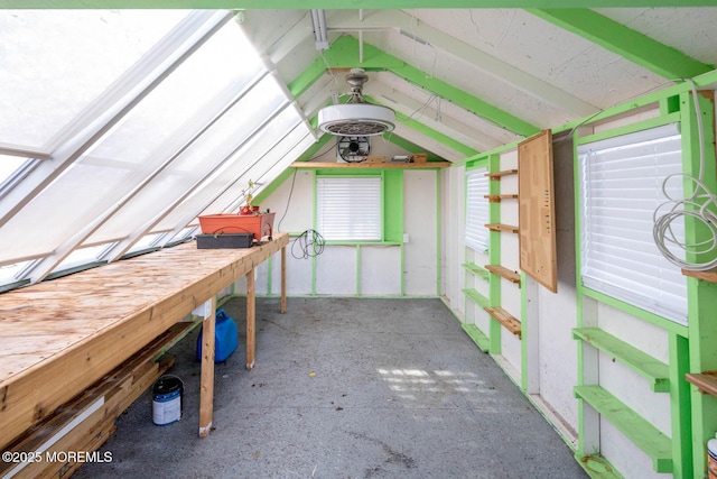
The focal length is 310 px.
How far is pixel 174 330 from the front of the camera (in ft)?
8.12

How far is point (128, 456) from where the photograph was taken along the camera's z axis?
69.9 inches

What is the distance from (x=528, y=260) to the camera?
2.16 meters

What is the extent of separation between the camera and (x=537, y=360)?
2.36 metres

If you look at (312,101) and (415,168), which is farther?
(415,168)

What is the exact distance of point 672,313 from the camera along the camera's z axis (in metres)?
1.26

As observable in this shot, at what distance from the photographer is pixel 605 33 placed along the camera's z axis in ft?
3.92

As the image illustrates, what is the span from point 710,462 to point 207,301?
2305 mm

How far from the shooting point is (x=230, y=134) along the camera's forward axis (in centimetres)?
221

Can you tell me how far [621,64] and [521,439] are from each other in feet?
6.80

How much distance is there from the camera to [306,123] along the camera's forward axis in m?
3.30

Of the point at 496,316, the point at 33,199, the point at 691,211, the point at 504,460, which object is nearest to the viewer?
the point at 691,211

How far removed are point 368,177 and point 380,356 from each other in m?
2.88

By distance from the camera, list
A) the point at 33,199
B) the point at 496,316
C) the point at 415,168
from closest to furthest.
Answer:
1. the point at 33,199
2. the point at 496,316
3. the point at 415,168

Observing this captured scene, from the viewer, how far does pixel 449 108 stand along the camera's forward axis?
9.27 ft

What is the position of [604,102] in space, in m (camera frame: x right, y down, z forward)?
(1.26, -0.70, 1.61)

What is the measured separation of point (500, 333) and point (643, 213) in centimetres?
193

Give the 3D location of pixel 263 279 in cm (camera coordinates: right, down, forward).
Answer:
(-155, 66, 513)

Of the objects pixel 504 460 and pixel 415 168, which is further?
pixel 415 168

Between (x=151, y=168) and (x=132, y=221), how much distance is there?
0.70 m

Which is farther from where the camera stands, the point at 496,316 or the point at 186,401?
the point at 496,316

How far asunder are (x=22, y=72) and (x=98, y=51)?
21 centimetres

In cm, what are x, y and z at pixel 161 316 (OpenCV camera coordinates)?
(-85, 33, 135)
